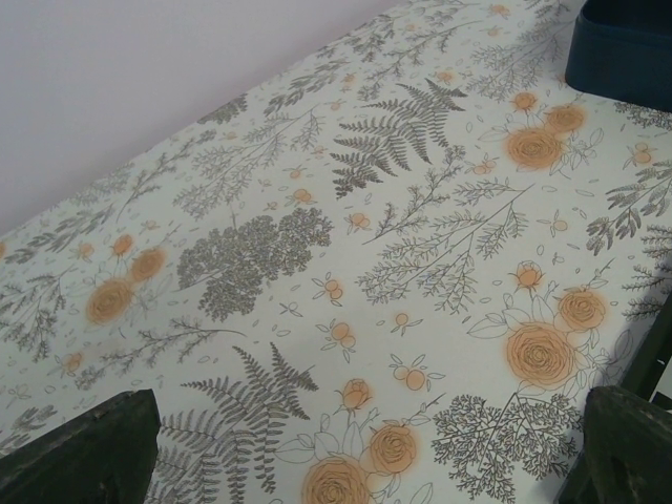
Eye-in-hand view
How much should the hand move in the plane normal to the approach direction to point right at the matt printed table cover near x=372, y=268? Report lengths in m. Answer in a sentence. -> It's 0.004m to the right and 0.081m down in the gripper's frame.
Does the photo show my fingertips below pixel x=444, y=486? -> No.
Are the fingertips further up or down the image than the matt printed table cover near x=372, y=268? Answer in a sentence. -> The fingertips are further down in the image.
